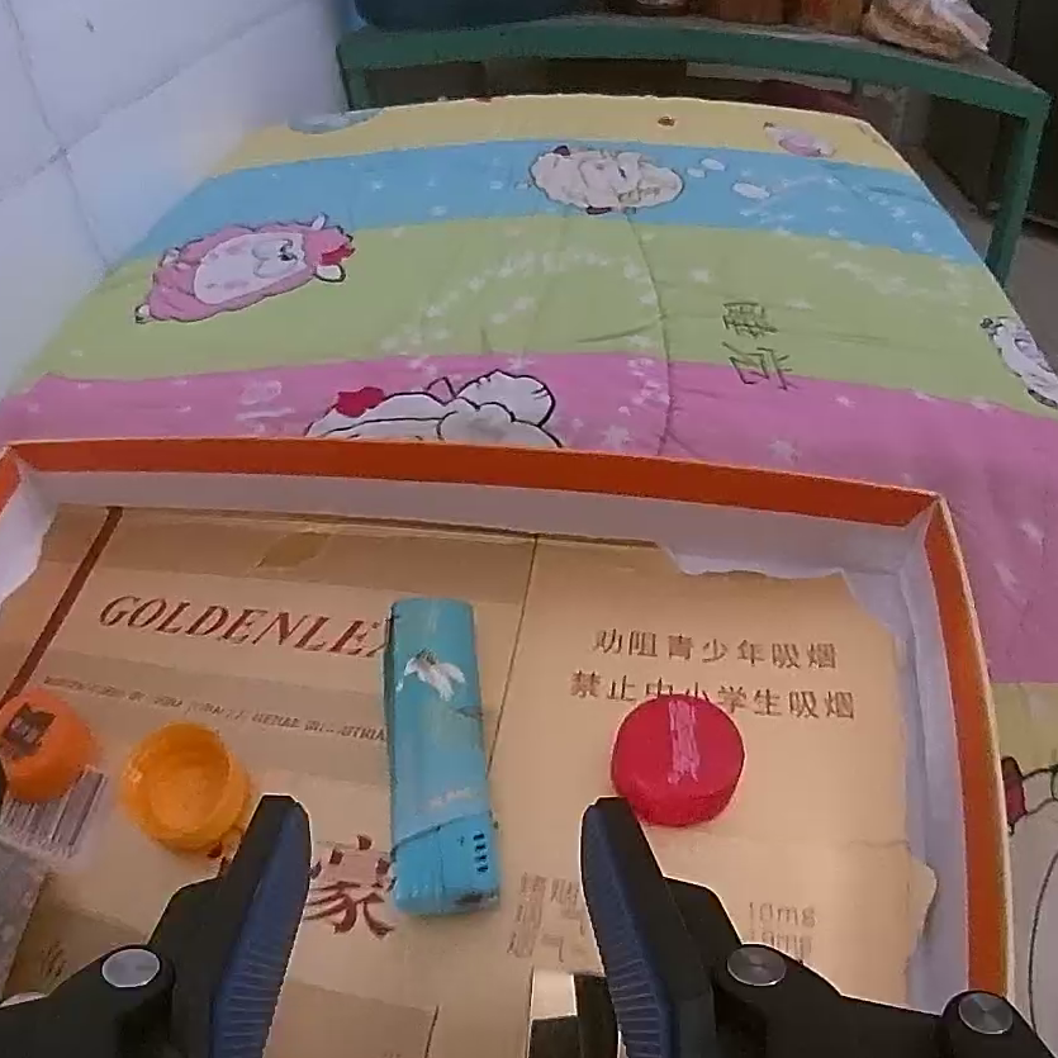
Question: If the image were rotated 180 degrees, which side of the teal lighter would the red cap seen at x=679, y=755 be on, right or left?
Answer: left

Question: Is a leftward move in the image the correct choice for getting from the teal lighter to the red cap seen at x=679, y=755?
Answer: no

